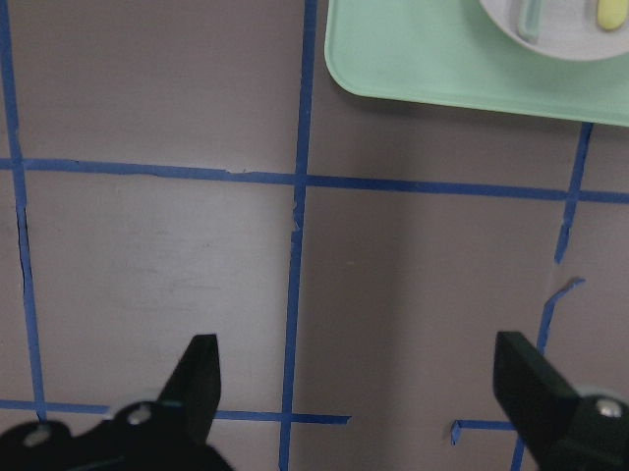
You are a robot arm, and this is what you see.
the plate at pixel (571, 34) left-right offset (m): 0.18 to the right
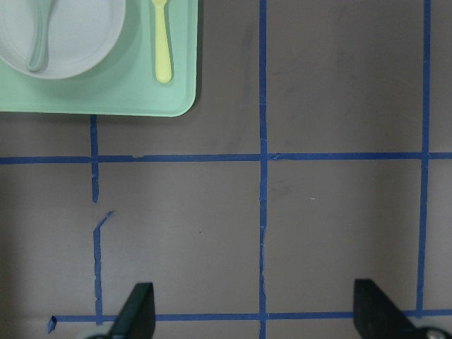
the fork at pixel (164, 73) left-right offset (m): 0.10 to the left
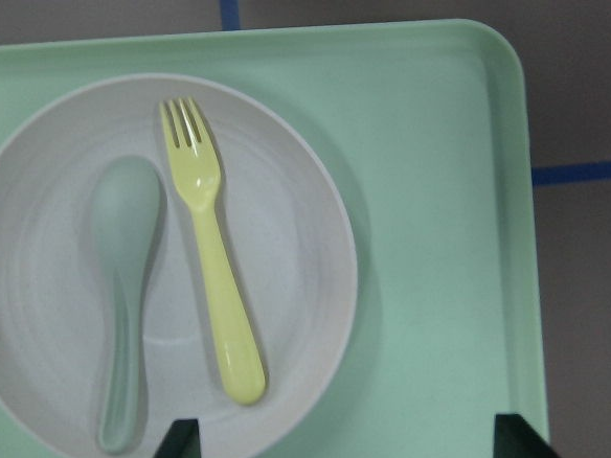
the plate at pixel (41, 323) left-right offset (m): 0.16 to the left
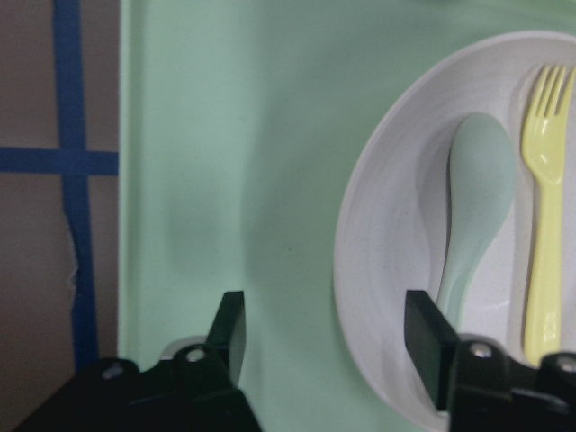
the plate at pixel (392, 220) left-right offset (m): 0.03 to the right
